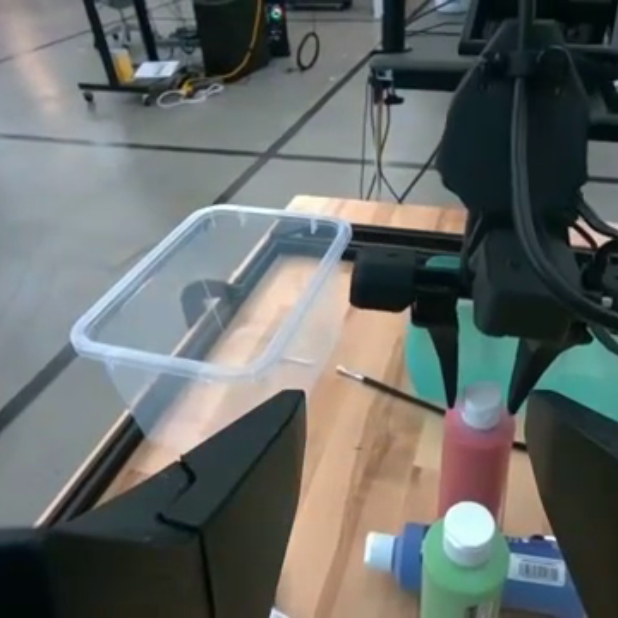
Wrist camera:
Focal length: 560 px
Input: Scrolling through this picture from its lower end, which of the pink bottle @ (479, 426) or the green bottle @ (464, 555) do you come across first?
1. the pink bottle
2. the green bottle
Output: 2
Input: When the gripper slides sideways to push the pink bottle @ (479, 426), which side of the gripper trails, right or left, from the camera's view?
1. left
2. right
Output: 1
